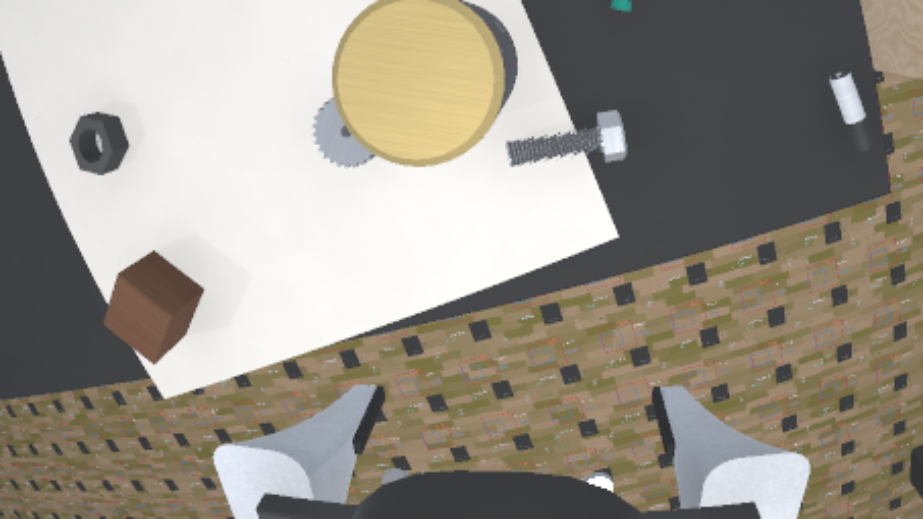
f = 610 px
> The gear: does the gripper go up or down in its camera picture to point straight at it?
Up
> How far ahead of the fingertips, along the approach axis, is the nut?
214 millimeters
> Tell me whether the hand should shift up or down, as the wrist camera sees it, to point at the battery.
Up
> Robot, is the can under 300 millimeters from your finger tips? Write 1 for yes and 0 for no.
1
